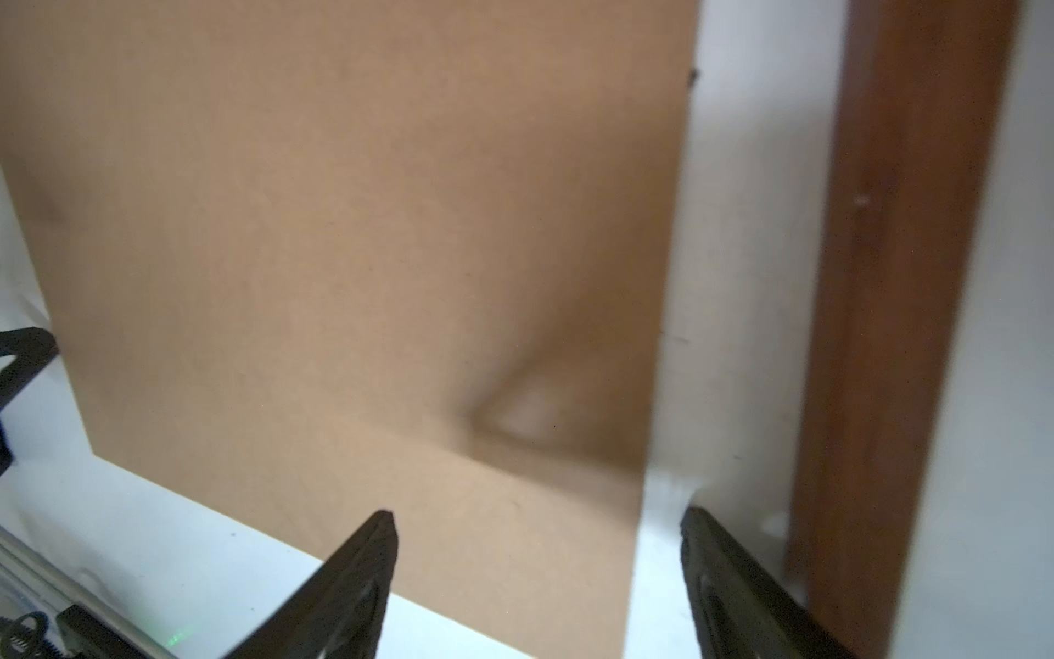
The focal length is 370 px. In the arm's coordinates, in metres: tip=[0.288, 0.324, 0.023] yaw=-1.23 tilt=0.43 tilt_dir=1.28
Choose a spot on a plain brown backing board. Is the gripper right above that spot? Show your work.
Plain brown backing board: pixel (346, 207)
Where the gripper would land: (552, 496)
Offset right in the picture ≈ -0.062 m
Offset up in the picture ≈ 0.077 m
Picture right, in the arm's axes = (cos(yaw), sin(yaw)) = (cos(-1.23), sin(-1.23)) = (0.334, -0.942)
Picture up, in the arm's axes = (-sin(yaw), cos(yaw)) = (0.942, 0.334)
Move = offset right * picture right + offset up * picture up = -0.062 * (0.334, -0.942) + 0.077 * (0.942, 0.334) = (0.052, 0.084) m
Goal = tip + move = (0.288, 0.324) + (0.052, 0.084) = (0.340, 0.408) m
Length of the move = sqrt(0.052^2 + 0.084^2) = 0.099 m
Lined up (within 0.02 m)? 0.099 >= 0.02, so no
